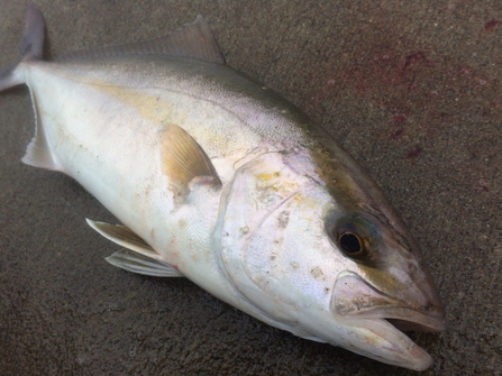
* **the fish observed depth:** 22.6 cm
* **estimated width of the fish:** 12.6 cm
